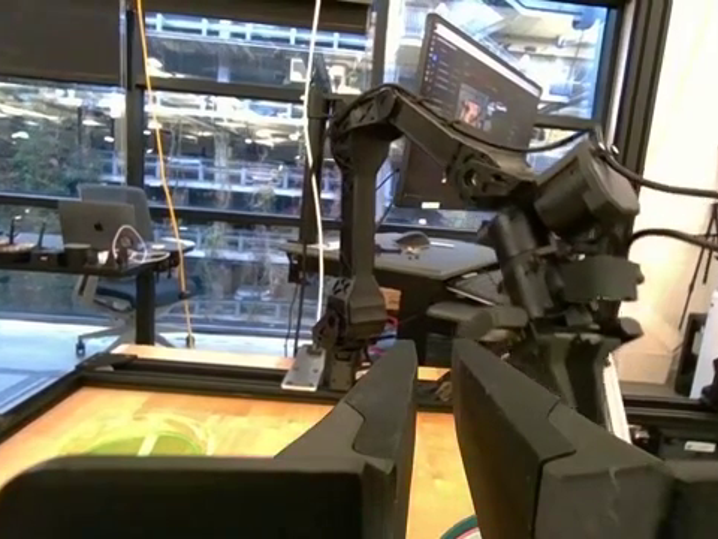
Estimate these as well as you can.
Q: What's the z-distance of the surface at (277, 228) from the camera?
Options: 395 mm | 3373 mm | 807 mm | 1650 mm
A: 3373 mm
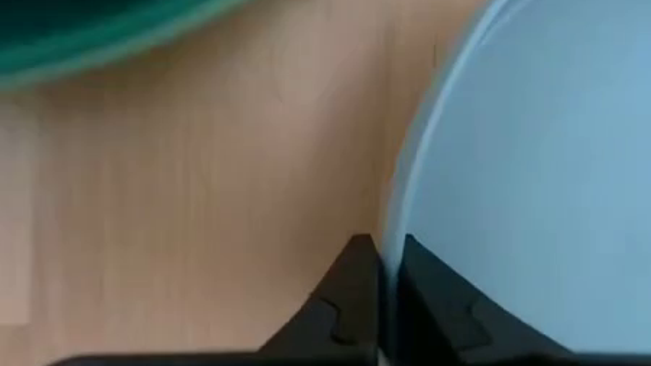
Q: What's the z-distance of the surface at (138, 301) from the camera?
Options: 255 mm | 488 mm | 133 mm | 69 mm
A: 133 mm
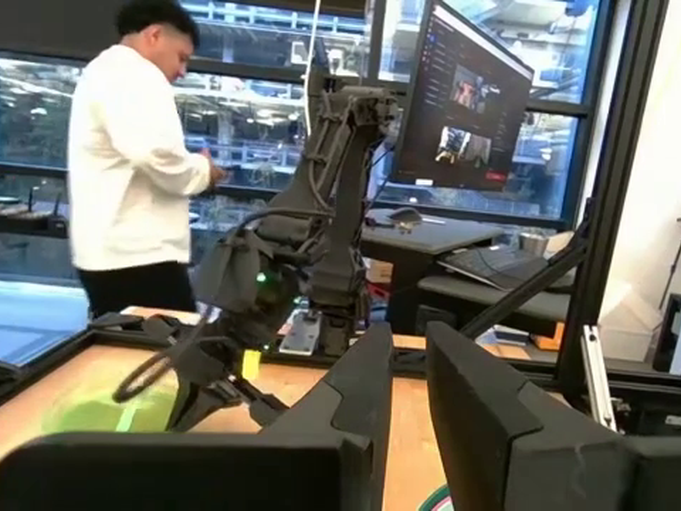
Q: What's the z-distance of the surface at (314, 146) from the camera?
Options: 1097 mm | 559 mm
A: 559 mm
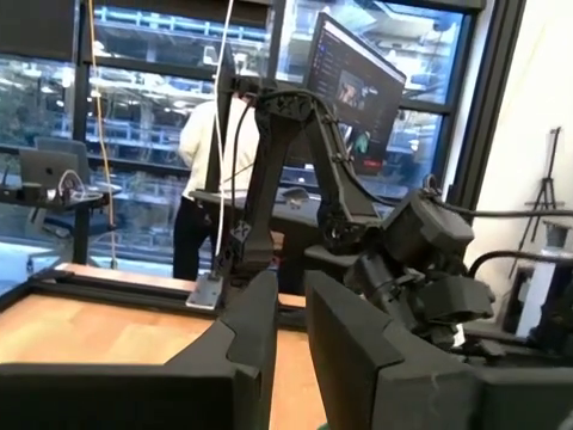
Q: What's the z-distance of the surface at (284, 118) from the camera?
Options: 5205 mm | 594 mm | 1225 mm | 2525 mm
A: 594 mm
